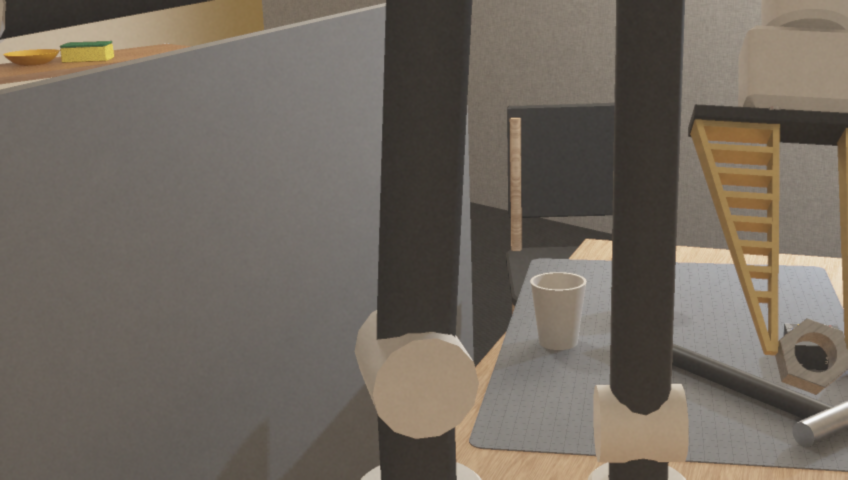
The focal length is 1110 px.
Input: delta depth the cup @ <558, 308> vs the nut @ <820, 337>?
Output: About 3.0 feet further away.
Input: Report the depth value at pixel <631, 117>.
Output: I'd say 2.9 feet.
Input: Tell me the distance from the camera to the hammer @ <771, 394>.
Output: Looks like 4.0 feet.
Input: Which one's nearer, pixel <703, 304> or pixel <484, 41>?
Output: Pixel <703, 304>, by the look of it.
